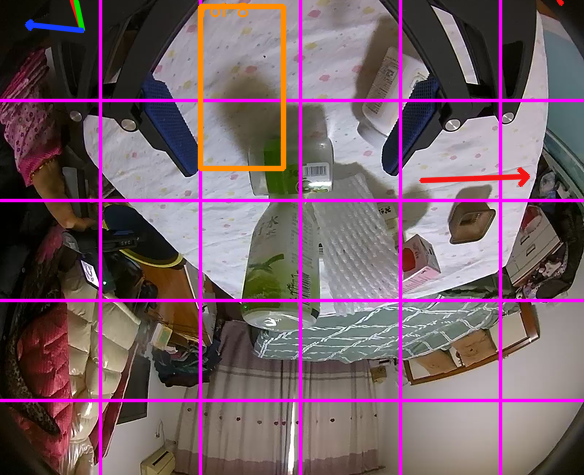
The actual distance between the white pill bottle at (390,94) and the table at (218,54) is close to fourteen centimetres.
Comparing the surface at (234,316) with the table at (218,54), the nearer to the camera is the table at (218,54).
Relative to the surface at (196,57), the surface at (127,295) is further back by fifty-five centimetres.
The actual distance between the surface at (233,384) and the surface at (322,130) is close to three hundred twenty centimetres.
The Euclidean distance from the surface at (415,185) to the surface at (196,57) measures twenty-seven centimetres.
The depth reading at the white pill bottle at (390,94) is thirteen centimetres.
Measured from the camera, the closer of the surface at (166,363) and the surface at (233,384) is the surface at (166,363).
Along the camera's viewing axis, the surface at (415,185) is twenty-four centimetres out.
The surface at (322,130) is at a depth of twenty centimetres.
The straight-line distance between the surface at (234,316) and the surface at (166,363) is one hundred twenty-three centimetres.
